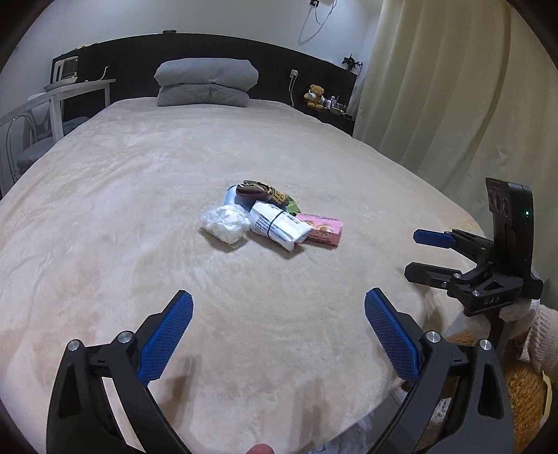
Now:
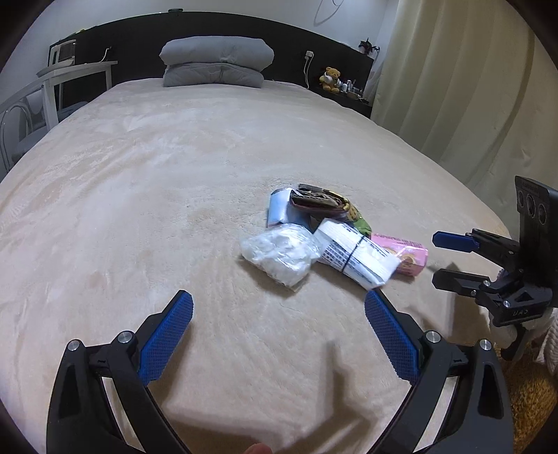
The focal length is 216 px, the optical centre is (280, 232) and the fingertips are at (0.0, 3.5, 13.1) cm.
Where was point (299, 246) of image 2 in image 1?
[232, 214]
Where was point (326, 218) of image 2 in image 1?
[257, 200]
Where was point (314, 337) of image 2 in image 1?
[240, 274]
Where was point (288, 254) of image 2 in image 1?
[225, 219]
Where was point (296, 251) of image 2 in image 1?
[230, 218]
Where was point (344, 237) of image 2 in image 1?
[268, 212]
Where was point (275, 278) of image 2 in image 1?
[219, 238]
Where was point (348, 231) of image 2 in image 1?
[271, 208]
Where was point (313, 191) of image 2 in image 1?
[249, 183]
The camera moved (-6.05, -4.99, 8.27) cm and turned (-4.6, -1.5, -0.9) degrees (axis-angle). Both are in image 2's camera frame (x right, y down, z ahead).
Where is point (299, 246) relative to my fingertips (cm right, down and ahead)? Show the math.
Match in image 1: (232, 214)
Lens distortion: small
With the camera's turn undone = (232, 214) rotated by (4.6, 1.5, 0.9) degrees = (238, 196)
Parallax in x = 238 - 299 = -61 px
Pixels from centre = 238 - 280 = -42 px
Depth = (focal length * move right - pixels from centre * move ahead) / parallax = (216 * (-6.05) - (-42) * 8.27) / (-61) = (-1306.8 - (-347.34)) / (-61) = -959.46 / (-61) = 15.7 cm
Right of the camera = (x - centre x) * depth / focal length = (299 - 280) * 15.7 / 216 = 1.4 cm
Down from the camera = (y - centre y) * depth / focal length = (246 - 232) * 15.7 / 216 = 1.0 cm
Offset = (right, down, depth) - fingertips = (1.4, 1.0, 15.7) - (0.0, 3.5, 13.1) = (1.4, -2.5, 2.6) cm
Would closing now pinch that exact spot? no
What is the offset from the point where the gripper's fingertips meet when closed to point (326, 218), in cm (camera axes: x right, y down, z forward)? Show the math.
Match in image 1: (257, 200)
Lens distortion: small
With the camera's turn undone = (257, 200) rotated by (4.6, 1.5, 0.9) degrees = (263, 182)
Parallax in x = 263 - 326 = -63 px
Pixels from centre = 263 - 280 = -17 px
Depth = (focal length * move right - pixels from centre * move ahead) / parallax = (216 * (-6.05) - (-17) * 8.27) / (-63) = (-1306.8 - (-140.59)) / (-63) = -1166.21 / (-63) = 18.5 cm
Right of the camera = (x - centre x) * depth / focal length = (326 - 280) * 18.5 / 216 = 3.9 cm
Down from the camera = (y - centre y) * depth / focal length = (218 - 232) * 18.5 / 216 = -1.2 cm
Offset = (right, down, depth) - fingertips = (3.9, -1.2, 18.5) - (0.0, 3.5, 13.1) = (3.9, -4.7, 5.4) cm
Would closing now pinch that exact spot? no
